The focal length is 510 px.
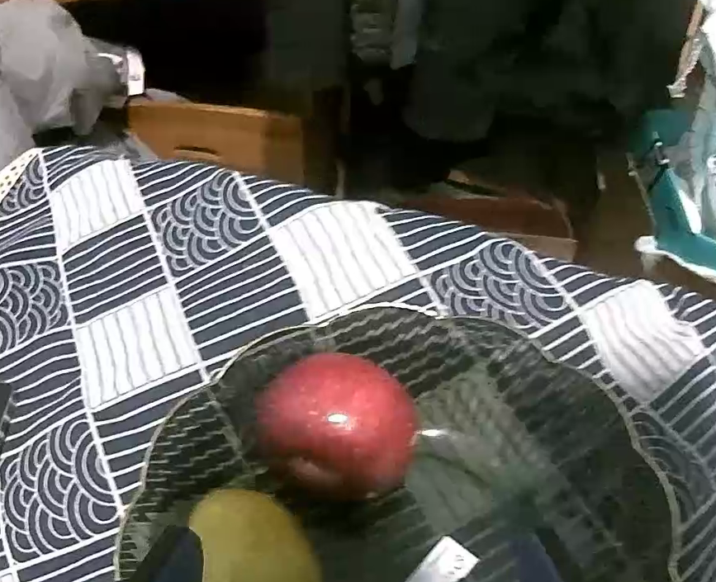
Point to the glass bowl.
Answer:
[649, 466]

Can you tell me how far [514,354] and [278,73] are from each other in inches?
17.97

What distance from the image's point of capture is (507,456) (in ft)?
0.83

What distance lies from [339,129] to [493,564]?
73.1 centimetres

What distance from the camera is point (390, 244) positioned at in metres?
0.33

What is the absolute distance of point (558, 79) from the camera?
537 mm

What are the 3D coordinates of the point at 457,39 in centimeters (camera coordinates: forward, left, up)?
(45.3, -9.5, 25.4)

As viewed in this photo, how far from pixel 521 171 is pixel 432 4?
1.358 ft

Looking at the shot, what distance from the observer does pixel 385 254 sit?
1.071 feet

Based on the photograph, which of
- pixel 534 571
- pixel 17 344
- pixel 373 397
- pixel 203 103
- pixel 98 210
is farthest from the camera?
pixel 203 103

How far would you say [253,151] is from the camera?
0.78m

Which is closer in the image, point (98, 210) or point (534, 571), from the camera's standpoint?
point (534, 571)

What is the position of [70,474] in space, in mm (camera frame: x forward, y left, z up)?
(231, 158, -93)

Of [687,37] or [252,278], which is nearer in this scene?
[252,278]

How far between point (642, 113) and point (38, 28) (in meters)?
0.78

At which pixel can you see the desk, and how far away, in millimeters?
(163, 301), 309 millimeters

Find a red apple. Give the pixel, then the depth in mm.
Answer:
(336, 422), 207 mm

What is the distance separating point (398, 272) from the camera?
32.1cm

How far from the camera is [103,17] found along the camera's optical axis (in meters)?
0.72

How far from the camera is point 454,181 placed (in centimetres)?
80.9
